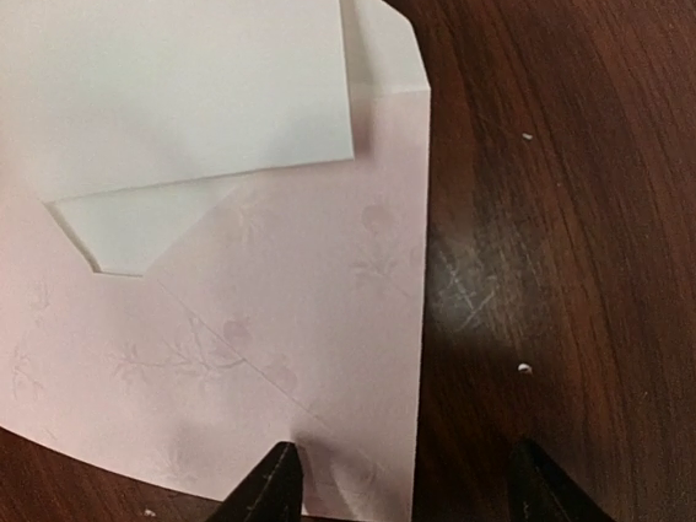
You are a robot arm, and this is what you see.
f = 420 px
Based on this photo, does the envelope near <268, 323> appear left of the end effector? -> Yep.
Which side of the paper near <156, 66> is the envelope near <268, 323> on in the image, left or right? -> Right.
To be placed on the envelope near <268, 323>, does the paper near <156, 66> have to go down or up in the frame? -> Down.
